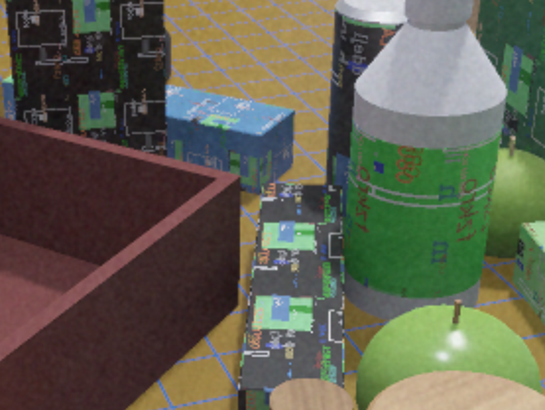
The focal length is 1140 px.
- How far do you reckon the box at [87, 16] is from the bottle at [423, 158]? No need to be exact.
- 0.20 meters.
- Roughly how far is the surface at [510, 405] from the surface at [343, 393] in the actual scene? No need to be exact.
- 0.08 meters.
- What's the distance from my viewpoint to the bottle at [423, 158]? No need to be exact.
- 0.55 meters.
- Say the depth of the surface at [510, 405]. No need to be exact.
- 0.38 meters.
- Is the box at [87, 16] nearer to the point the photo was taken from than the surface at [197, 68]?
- Yes.
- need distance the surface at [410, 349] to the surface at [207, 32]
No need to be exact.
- 0.57 meters.
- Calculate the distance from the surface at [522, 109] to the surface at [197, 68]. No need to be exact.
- 0.31 meters.
